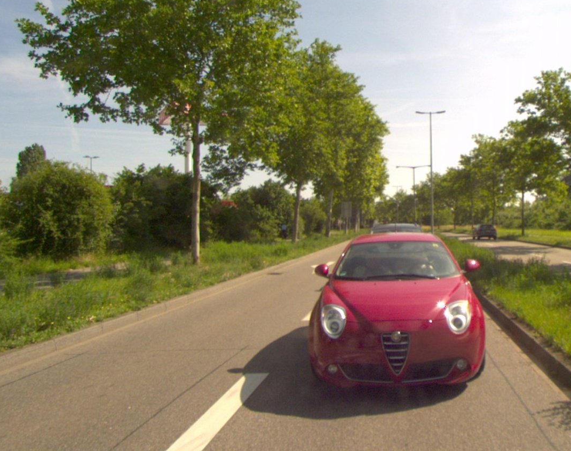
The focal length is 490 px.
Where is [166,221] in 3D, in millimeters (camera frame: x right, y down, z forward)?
(-6412, -213, 30808)

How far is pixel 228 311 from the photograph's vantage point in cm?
1047

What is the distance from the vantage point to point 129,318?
9.26 metres

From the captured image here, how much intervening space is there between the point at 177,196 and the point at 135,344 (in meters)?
23.4

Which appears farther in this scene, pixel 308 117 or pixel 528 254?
pixel 308 117

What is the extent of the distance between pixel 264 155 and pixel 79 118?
5732 millimetres

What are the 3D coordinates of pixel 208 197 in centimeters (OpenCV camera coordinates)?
(-436, -178, 3284)

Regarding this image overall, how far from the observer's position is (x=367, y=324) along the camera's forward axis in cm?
426

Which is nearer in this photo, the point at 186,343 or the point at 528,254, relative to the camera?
the point at 186,343

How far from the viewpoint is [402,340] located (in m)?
3.98

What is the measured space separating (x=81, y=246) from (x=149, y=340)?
50.0 ft

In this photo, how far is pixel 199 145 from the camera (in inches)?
656

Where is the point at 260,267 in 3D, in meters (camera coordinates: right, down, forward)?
(-0.60, 1.36, 16.51)

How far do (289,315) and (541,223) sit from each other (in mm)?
73030

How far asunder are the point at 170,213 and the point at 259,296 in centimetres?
2013

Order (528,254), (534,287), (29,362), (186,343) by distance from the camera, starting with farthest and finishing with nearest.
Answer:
(528,254), (534,287), (186,343), (29,362)

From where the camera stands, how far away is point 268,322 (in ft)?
29.2

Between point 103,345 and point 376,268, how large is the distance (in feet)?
14.5

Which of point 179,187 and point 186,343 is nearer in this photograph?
point 186,343

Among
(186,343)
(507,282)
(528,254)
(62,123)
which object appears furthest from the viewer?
(528,254)

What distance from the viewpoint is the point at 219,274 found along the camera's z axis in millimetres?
14618

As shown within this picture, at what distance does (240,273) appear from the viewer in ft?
49.3

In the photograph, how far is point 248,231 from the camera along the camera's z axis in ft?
143
